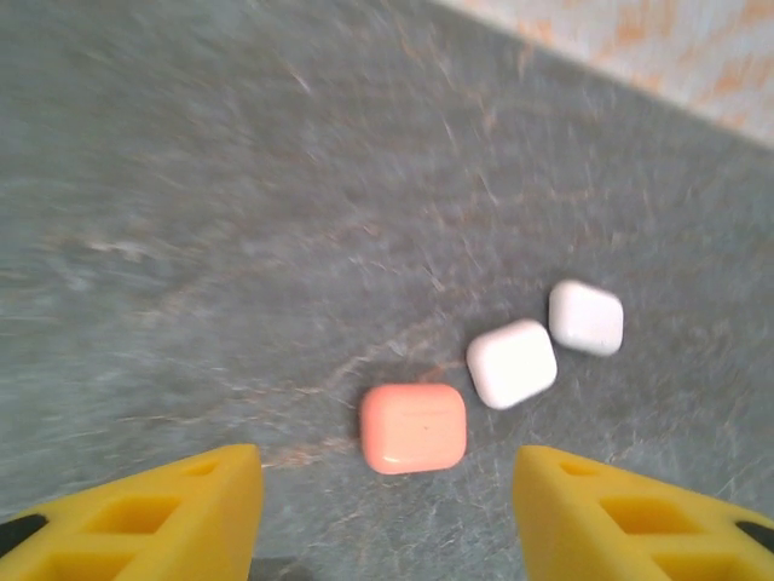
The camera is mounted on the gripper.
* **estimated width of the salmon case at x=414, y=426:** 58 mm
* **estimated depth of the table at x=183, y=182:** 236 mm
